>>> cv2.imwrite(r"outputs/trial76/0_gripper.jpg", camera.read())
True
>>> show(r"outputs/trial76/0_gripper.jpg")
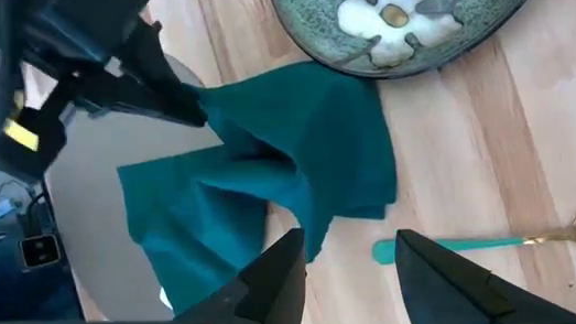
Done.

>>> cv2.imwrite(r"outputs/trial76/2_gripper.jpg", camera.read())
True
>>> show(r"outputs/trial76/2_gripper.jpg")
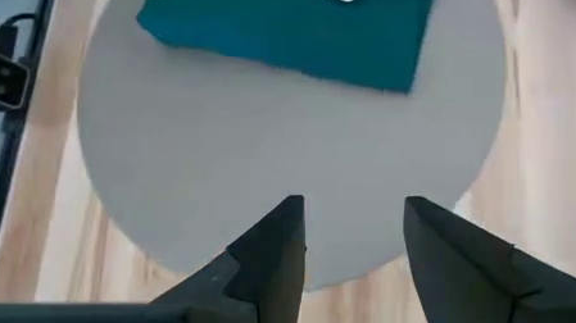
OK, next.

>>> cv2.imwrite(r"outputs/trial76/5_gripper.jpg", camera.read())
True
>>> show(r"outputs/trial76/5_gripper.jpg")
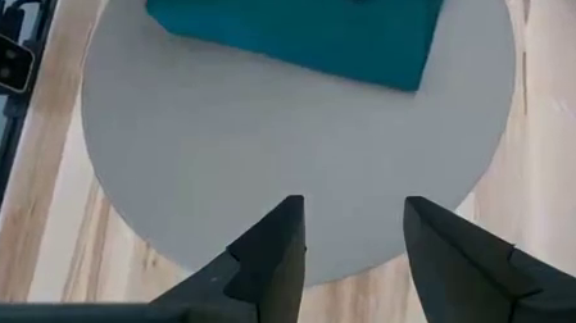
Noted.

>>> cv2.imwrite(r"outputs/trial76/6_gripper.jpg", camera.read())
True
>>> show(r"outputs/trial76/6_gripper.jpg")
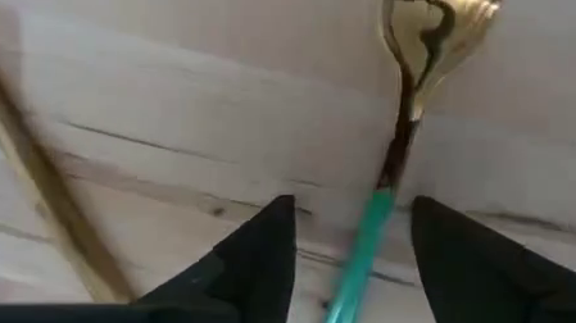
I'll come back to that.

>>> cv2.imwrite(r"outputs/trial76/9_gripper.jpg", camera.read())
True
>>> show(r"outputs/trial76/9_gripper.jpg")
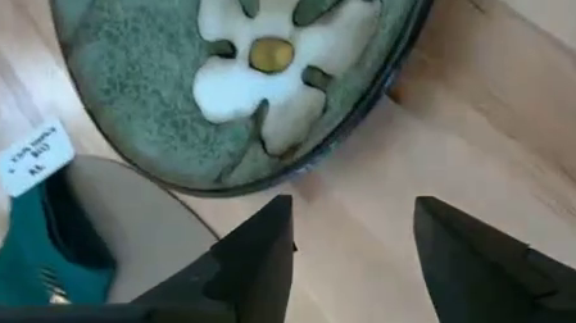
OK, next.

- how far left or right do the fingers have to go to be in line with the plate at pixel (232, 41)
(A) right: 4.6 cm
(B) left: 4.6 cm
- B
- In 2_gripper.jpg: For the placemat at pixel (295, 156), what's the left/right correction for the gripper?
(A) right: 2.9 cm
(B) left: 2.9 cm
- B
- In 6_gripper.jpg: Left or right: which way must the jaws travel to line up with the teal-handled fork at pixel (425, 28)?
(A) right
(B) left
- A
